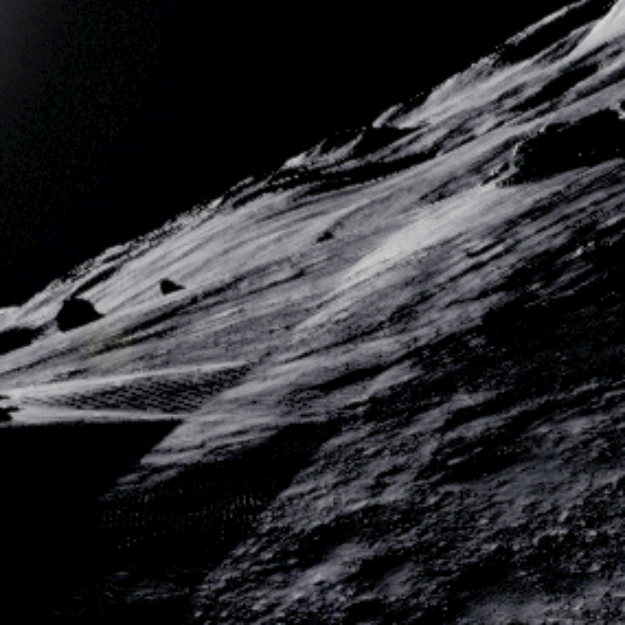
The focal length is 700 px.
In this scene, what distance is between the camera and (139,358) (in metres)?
22.3

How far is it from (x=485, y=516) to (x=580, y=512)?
104 centimetres

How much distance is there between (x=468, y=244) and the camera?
20.8 m

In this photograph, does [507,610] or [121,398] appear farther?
[121,398]

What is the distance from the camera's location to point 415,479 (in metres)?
10.3

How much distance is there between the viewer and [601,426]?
10451 millimetres

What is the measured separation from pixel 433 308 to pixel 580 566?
1066 cm

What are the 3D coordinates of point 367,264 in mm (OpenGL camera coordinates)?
(1641, 1374, -24157)

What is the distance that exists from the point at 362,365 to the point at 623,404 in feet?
20.0

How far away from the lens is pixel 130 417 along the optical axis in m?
15.2

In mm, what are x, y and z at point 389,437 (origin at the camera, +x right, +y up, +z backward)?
(1268, -2159, -12040)

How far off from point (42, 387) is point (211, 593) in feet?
46.2

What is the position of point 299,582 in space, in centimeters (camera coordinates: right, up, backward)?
(-14, -335, -835)

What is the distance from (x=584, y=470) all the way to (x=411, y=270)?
1184cm

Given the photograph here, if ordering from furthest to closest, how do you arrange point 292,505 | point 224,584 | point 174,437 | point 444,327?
1. point 444,327
2. point 174,437
3. point 292,505
4. point 224,584

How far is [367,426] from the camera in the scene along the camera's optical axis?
1281 cm

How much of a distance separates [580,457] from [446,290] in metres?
9.10

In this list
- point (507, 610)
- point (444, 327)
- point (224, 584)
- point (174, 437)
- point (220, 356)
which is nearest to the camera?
point (507, 610)

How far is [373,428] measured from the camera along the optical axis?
497 inches

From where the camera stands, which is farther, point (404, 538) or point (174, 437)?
point (174, 437)

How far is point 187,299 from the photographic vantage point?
103 ft

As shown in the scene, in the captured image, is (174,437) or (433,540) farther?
(174,437)

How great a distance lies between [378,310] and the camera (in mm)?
19178
